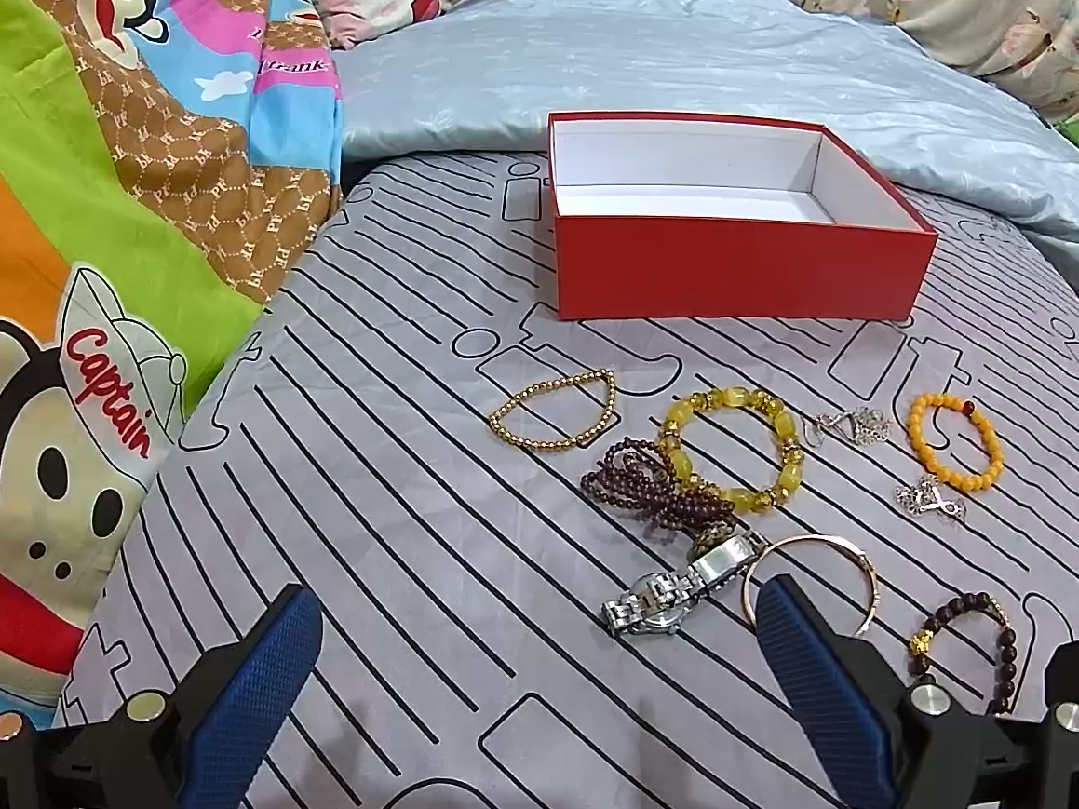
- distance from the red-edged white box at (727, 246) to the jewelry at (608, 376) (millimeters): 94
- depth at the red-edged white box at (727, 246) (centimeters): 28
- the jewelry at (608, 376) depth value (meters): 0.29
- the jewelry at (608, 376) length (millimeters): 61
